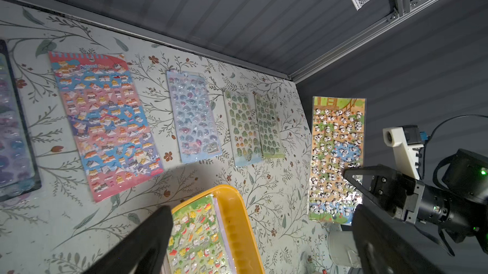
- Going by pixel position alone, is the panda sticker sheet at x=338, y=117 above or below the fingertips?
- Above.
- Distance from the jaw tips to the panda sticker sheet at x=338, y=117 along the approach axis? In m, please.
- Roughly 0.236 meters.
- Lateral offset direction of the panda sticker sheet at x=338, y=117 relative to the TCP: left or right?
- Right.
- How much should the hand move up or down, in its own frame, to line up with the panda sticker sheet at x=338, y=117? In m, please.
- 0.075 meters down.
